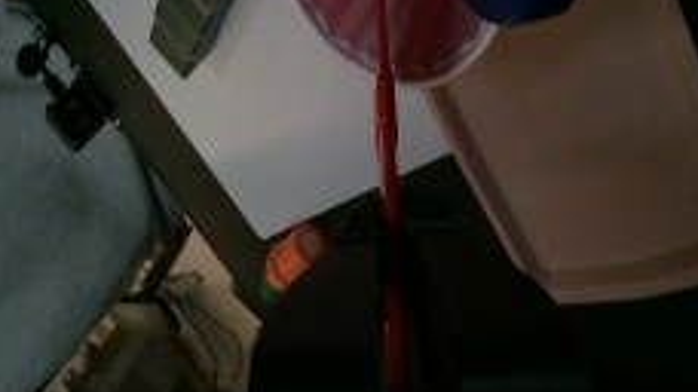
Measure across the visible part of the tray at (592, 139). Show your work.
Physical span ≈ 14.9 cm
Edge pixels: (452, 142), (692, 52)
Apparent span = √((692 - 452)² + (142 - 52)²) = 256 px
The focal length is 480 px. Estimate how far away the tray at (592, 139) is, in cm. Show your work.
Distance = focal length · physical span / apparent span = 480 · 14.9 / 256 = 27.9 cm
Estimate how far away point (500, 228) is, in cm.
36.1
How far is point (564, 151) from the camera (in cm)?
31.2
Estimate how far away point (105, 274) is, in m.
0.814
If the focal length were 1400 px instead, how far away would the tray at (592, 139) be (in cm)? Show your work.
Distance = focal length · physical span / apparent span = 1400 · 14.9 / 256 = 81.5 cm
